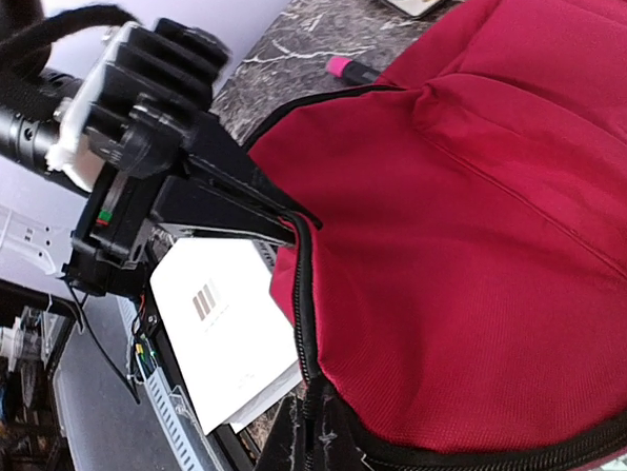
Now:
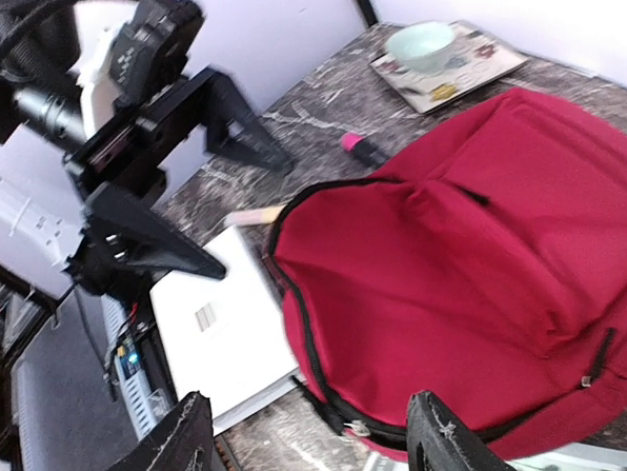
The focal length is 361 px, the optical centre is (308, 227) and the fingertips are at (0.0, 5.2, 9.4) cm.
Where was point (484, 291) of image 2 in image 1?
[540, 205]
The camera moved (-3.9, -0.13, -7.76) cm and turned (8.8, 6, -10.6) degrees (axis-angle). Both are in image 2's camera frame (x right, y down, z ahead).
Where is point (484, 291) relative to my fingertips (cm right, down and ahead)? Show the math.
Match in image 1: (540, 205)
Lens distortion: too large to triangulate
Estimated depth ≈ 29.3 cm
Right of the camera ≈ 15.8 cm
Down from the camera ≈ 5.7 cm
From the fingertips = (right, down, depth) − fingertips = (15.8, 5.7, 29.3) − (0.0, 5.2, 9.4) = (15.8, 0.5, 19.9) cm
Between the fingers? no
